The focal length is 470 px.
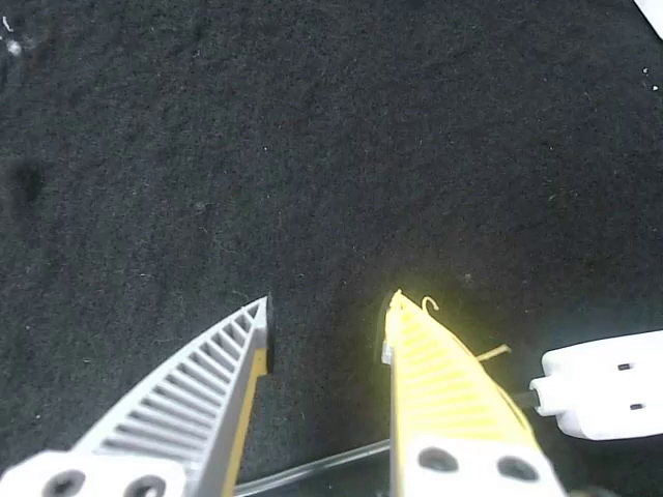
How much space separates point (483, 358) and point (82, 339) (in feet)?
0.46

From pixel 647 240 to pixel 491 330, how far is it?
2.76 inches

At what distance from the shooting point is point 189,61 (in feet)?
0.67

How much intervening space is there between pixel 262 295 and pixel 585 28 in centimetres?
18.1

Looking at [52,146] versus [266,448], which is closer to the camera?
[266,448]

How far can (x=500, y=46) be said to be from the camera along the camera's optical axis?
204 mm

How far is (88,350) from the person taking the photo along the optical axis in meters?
0.17

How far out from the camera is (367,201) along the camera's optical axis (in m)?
0.18

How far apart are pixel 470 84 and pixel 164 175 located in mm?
131

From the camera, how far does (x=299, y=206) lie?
0.18 metres

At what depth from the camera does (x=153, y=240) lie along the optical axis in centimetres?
17.8

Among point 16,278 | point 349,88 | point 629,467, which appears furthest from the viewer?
point 349,88

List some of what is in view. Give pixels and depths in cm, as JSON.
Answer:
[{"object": "vacant socket", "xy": [608, 381], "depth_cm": 14.4}]

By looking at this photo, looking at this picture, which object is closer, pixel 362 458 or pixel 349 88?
pixel 362 458

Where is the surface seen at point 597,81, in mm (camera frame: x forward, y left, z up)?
(198, -116, 67)

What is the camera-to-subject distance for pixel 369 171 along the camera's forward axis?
18.6 centimetres

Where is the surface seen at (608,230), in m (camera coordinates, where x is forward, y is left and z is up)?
(0.177, -0.108, 0.004)

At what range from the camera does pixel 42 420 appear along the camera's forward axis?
0.16 meters
